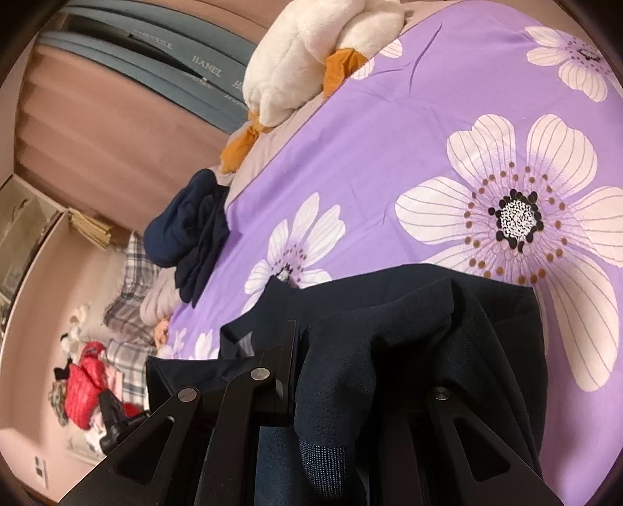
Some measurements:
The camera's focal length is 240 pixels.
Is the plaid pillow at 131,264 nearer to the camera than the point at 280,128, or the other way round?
The point at 280,128
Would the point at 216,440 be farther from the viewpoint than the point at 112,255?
No
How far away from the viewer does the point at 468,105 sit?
Roughly 18.3 cm
